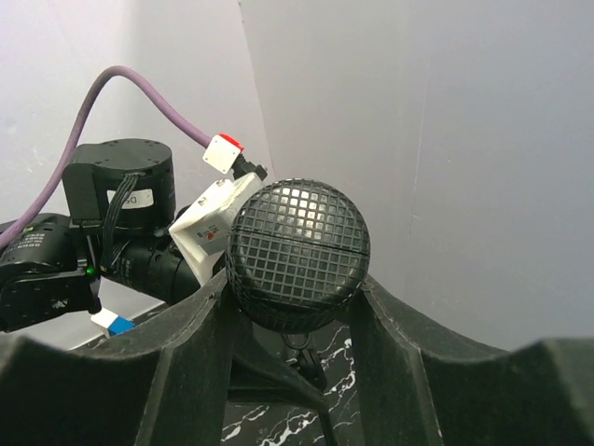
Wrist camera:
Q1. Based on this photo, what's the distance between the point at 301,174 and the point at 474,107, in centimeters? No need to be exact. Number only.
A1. 43

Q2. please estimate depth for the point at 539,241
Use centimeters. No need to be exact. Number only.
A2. 38

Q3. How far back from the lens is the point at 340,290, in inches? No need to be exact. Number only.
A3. 4

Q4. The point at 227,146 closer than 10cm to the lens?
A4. No.

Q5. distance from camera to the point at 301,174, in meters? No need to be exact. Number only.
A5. 0.77

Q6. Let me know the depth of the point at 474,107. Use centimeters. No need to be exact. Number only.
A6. 39

